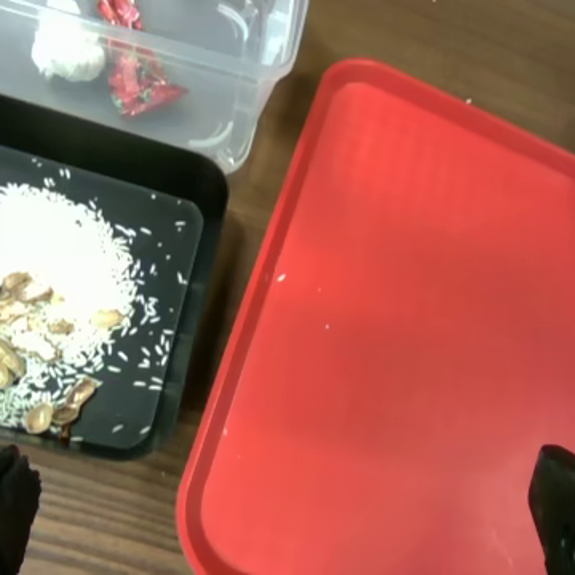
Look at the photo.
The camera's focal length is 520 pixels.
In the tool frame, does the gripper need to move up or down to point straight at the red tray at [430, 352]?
Down.
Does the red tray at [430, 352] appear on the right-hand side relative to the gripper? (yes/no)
Yes.
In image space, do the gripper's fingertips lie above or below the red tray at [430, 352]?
Below.
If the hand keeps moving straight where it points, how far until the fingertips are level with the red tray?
234 mm.
